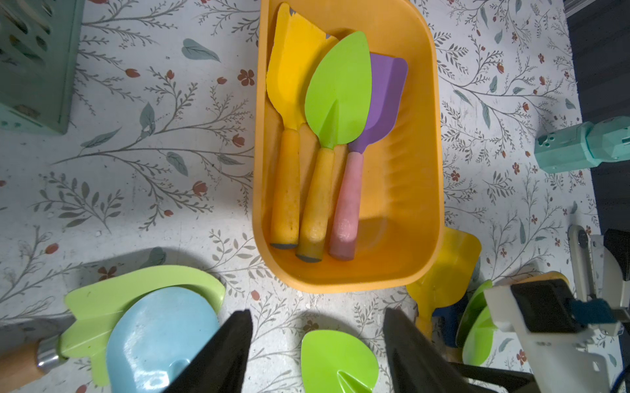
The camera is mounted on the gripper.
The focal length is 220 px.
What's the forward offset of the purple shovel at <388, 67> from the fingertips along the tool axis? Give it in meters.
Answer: About 0.202 meters, forward only.
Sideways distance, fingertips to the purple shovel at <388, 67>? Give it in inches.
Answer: Estimate: 3.1 inches to the right.
